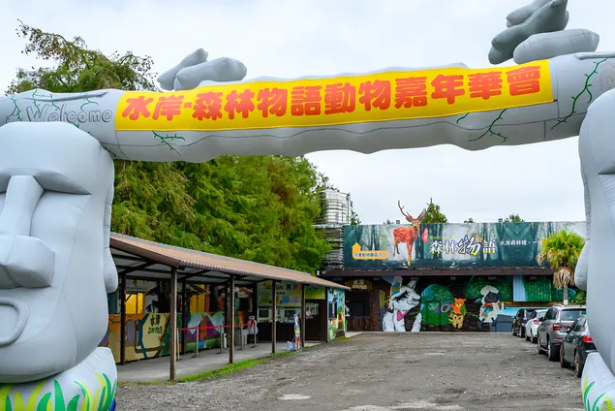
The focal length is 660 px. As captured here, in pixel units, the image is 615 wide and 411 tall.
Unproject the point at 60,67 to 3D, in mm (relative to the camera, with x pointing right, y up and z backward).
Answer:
(-7192, 4014, -20091)

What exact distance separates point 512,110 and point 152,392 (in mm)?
7583

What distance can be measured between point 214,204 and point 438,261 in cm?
1174

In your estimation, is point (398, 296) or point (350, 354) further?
point (398, 296)

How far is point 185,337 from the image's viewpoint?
1879 cm

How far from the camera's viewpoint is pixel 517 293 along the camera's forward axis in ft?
100

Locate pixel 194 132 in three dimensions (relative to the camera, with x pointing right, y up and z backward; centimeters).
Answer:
(-124, 80, -744)

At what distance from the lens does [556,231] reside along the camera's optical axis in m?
29.8

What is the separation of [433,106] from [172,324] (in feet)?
26.5

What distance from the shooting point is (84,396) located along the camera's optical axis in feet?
23.2

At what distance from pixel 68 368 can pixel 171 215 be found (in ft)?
51.6

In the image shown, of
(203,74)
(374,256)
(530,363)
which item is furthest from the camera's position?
(374,256)

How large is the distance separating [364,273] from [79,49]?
1628 centimetres

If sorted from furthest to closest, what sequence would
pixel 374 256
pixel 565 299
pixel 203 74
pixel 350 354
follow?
pixel 374 256, pixel 565 299, pixel 350 354, pixel 203 74

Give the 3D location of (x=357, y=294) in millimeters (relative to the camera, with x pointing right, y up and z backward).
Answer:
(2532, -4439, -32927)

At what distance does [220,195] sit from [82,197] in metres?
17.0

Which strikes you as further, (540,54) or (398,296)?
(398,296)

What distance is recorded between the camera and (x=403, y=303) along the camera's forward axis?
31813mm

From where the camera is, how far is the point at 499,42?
721cm

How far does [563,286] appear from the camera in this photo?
86.7 ft

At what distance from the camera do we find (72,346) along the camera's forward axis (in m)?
6.90

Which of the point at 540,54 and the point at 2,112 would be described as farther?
the point at 2,112

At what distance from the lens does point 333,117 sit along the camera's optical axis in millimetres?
7041
